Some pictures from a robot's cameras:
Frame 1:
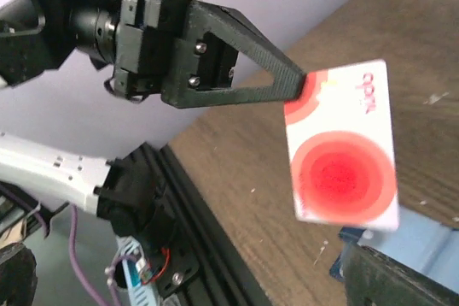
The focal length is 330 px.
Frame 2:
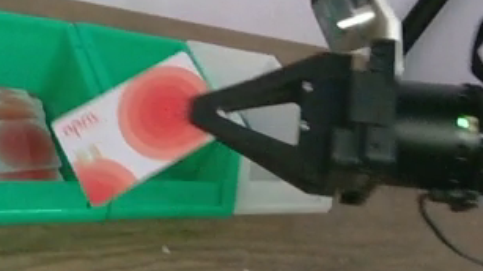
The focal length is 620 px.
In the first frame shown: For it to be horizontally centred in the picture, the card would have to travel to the left.
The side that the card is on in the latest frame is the left.
